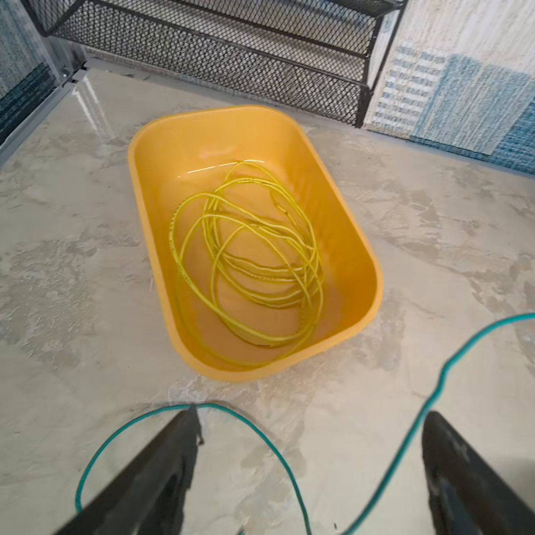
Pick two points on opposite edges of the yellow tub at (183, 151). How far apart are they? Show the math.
Real size ~ 16.3 cm
Edges: (151, 263), (349, 211)
Apparent size = sqrt((349 - 151)**2 + (263 - 211)**2) = 205 px
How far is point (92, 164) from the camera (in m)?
0.326
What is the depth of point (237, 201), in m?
0.327
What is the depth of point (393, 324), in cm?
29.5
